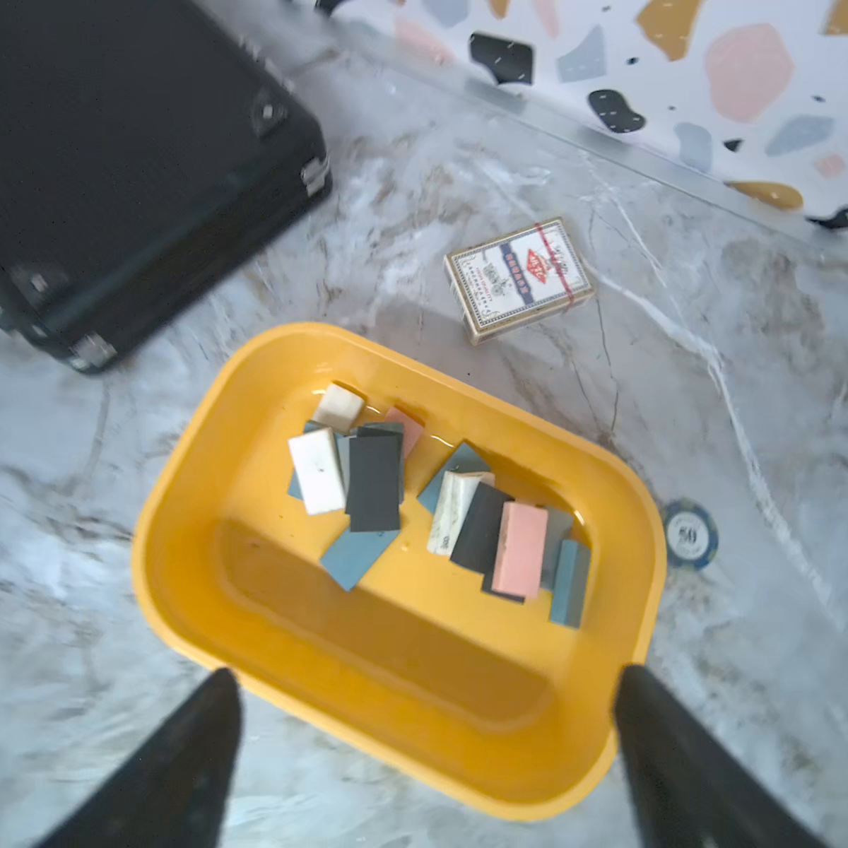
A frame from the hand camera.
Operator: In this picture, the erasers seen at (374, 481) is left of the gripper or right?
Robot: Left.
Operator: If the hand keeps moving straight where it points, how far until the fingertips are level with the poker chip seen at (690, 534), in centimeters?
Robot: ~17.6 cm.
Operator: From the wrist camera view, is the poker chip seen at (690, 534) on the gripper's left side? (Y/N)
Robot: N.
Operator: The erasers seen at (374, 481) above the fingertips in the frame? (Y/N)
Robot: Y.
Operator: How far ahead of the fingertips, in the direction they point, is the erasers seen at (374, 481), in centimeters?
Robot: ~15.0 cm.
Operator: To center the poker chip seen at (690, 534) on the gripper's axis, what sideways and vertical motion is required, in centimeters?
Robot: Right by 16.0 cm; down by 10.4 cm.
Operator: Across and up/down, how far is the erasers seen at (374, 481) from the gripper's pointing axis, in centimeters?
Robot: Left by 3.2 cm; down by 5.1 cm.
